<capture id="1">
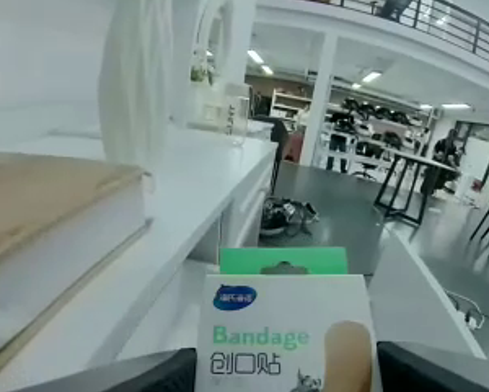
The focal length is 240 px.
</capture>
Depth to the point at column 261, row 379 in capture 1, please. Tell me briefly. Estimated at 8.3 cm.
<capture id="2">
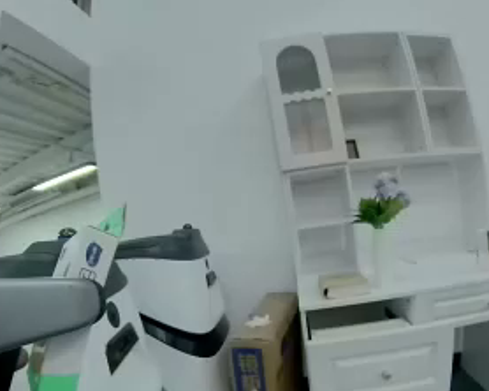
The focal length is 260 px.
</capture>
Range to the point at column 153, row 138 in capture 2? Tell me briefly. Roughly 156.2 cm.
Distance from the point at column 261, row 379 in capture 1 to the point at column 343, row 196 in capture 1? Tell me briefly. The distance is about 325.1 cm.
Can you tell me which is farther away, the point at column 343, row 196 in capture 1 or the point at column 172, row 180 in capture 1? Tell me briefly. The point at column 343, row 196 in capture 1 sits farther back.
